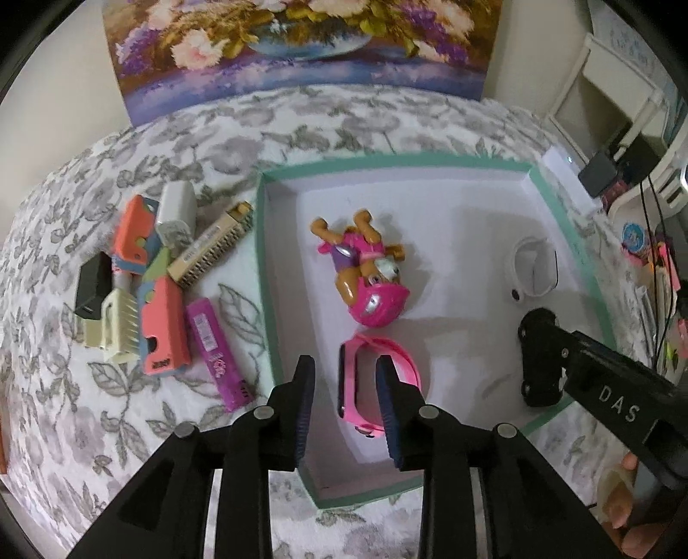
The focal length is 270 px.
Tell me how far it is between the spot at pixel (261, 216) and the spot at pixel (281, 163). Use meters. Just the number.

0.09

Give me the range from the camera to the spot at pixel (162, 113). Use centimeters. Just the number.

27

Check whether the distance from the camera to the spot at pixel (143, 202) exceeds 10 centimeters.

Yes

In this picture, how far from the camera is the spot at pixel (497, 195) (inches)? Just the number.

9

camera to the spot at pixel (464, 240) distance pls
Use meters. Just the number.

0.20

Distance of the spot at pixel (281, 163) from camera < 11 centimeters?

No

